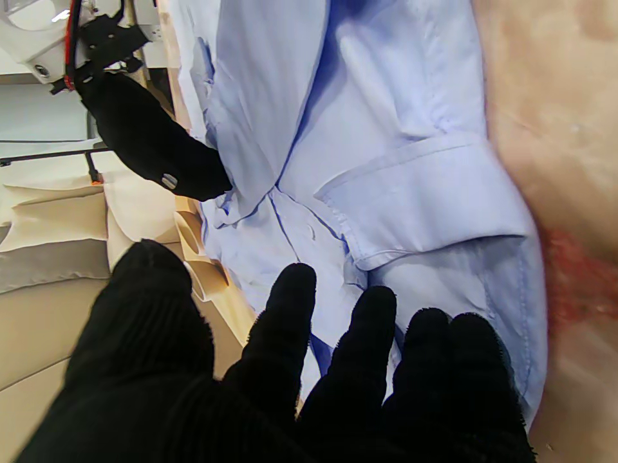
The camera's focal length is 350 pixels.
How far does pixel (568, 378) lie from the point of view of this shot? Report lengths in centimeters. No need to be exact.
Its depth is about 12 centimeters.

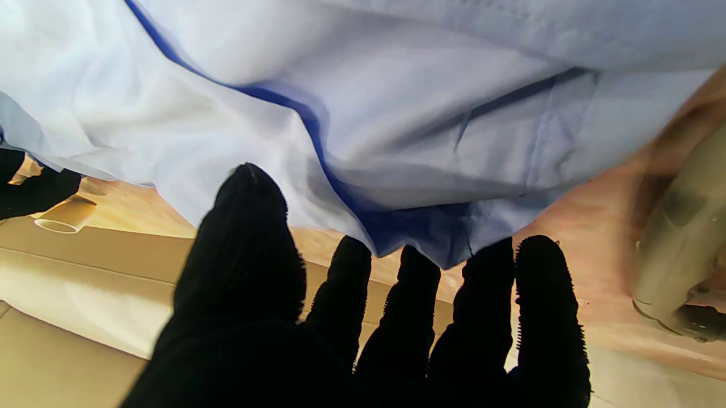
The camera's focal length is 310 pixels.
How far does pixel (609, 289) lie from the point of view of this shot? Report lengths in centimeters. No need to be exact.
Its depth is about 16 centimeters.

